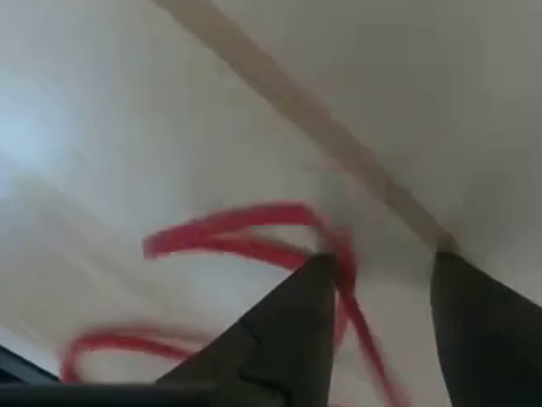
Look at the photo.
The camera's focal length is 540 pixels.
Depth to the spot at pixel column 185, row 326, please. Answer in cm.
13.2 cm, roughly.
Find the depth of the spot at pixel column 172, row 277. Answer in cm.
Close to 12.3 cm.
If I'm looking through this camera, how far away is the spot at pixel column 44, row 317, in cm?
Approximately 13.8 cm.
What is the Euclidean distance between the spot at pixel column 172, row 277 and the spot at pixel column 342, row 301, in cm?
About 3.8 cm.
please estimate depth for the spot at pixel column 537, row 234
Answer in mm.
101 mm or so.
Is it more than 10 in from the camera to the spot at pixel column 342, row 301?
no
